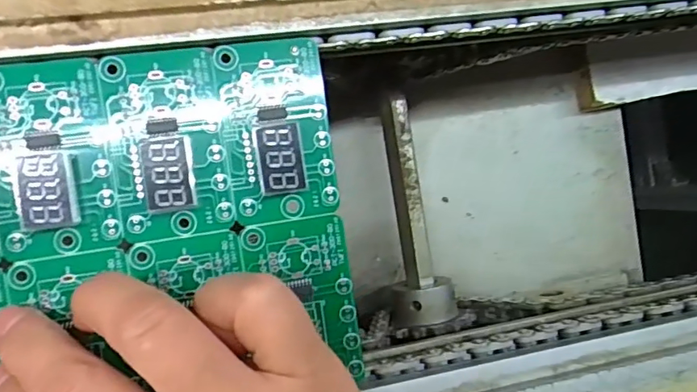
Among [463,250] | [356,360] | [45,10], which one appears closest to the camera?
[45,10]

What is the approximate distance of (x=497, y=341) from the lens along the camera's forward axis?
0.202 meters

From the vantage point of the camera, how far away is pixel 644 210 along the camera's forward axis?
40.38 inches

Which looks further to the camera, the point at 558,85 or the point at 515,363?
the point at 558,85

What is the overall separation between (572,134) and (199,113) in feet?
0.794

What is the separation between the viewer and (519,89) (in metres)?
0.320

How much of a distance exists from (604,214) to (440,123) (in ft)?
0.393

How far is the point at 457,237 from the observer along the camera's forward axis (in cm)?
30.9

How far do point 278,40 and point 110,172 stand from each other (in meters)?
0.071

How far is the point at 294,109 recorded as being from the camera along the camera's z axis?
184 millimetres

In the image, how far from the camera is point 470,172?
1.030ft

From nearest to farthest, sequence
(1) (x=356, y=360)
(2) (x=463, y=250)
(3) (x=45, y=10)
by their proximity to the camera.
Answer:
(3) (x=45, y=10) < (1) (x=356, y=360) < (2) (x=463, y=250)

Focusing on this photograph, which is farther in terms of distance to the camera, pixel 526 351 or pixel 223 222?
pixel 526 351

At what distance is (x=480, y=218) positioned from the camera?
12.42 inches

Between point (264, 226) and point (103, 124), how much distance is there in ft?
0.203

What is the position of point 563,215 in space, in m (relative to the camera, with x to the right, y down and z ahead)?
(0.133, 0.012, 0.326)

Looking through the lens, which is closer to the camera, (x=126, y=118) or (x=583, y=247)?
(x=126, y=118)

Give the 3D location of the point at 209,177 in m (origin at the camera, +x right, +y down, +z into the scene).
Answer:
(-0.047, -0.006, 0.179)

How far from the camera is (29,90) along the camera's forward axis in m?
0.168

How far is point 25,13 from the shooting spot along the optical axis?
15.9 centimetres

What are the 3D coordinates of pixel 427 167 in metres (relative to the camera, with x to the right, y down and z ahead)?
(0.046, -0.017, 0.309)

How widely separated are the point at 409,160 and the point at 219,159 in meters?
0.113

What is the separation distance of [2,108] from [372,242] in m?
0.190
